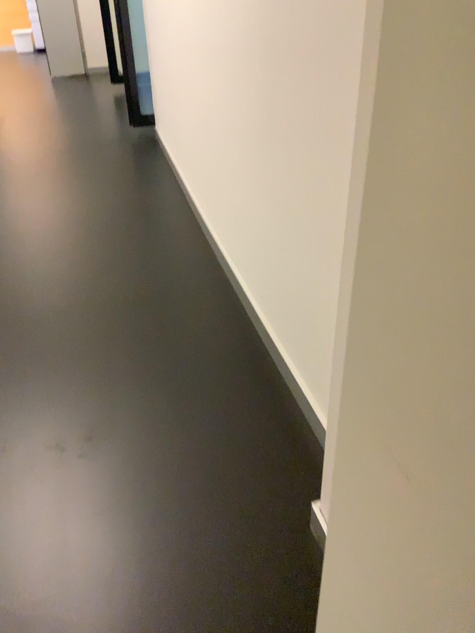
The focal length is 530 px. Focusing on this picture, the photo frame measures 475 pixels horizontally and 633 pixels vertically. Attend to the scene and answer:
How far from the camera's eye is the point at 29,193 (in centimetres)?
325

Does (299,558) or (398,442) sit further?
(299,558)

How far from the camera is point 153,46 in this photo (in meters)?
3.34

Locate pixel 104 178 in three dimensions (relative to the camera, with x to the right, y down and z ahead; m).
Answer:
(-0.86, -0.86, 3.43)

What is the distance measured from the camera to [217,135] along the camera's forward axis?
6.84 ft

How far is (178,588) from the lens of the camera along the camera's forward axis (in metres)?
1.14

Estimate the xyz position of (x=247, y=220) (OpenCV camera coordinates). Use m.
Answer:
(0.04, -0.32, 1.85)

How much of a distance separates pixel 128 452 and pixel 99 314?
748 millimetres

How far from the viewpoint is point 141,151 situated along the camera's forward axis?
3.93 m

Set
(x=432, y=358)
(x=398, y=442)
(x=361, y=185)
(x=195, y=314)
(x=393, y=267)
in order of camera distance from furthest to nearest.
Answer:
(x=195, y=314)
(x=361, y=185)
(x=398, y=442)
(x=393, y=267)
(x=432, y=358)

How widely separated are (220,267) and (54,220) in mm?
1114

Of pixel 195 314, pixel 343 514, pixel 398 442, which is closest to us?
pixel 398 442

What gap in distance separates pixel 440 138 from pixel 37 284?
2.16 metres

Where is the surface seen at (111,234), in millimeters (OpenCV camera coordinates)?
(-638, -381, 2684)

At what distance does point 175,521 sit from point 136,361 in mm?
664

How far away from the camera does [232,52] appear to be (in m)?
1.72

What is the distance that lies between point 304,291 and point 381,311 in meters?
0.93

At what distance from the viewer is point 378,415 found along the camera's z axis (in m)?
0.56

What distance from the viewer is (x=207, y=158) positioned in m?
2.32

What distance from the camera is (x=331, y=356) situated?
3.86 feet

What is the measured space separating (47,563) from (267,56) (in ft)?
4.50

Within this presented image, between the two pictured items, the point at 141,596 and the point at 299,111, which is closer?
the point at 141,596

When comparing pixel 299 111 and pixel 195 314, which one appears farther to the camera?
pixel 195 314
